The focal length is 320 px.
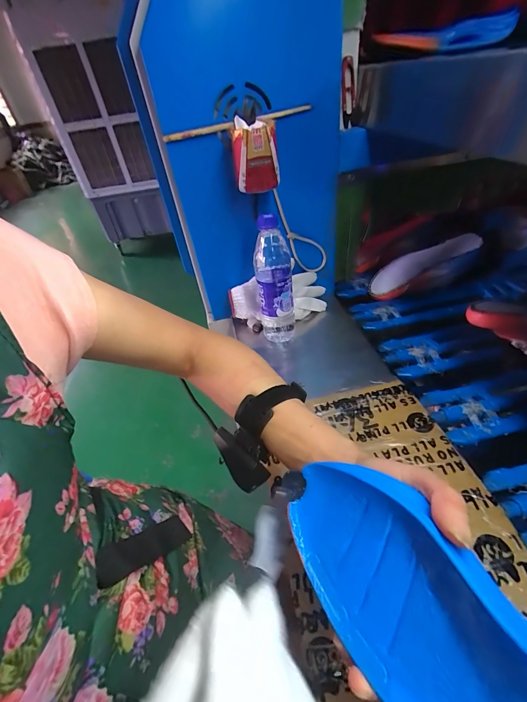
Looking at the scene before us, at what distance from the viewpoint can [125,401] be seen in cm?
133.6

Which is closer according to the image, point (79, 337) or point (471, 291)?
point (79, 337)

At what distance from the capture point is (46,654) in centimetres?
17.8

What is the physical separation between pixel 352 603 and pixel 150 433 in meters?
1.242

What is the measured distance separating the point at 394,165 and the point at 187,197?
40.1 cm

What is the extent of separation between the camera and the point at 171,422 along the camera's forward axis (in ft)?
4.409

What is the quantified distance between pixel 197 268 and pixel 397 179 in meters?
0.452

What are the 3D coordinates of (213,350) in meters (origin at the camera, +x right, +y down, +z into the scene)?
(-0.055, 0.000, 0.351)

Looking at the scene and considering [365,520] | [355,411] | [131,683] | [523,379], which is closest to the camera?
[365,520]

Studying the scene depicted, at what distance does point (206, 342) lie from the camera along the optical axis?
360mm

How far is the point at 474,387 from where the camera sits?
0.532m

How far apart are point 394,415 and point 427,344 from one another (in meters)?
0.218

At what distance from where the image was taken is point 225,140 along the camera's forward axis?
1.645 ft

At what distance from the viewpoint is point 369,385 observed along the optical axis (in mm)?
509

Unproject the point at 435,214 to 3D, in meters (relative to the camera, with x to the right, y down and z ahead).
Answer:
(0.407, -0.323, 0.761)

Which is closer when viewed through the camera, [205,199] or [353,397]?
[353,397]

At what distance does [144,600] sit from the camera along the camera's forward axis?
0.962ft

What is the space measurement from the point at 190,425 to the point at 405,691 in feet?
4.075

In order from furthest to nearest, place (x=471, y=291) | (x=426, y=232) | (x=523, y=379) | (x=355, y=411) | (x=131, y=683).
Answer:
1. (x=426, y=232)
2. (x=471, y=291)
3. (x=523, y=379)
4. (x=355, y=411)
5. (x=131, y=683)

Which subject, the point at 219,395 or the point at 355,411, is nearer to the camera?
the point at 219,395

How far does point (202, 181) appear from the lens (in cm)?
56.6

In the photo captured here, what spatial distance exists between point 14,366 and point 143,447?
1.227 metres

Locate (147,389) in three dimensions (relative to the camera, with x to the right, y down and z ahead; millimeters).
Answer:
(-487, 164, 1355)
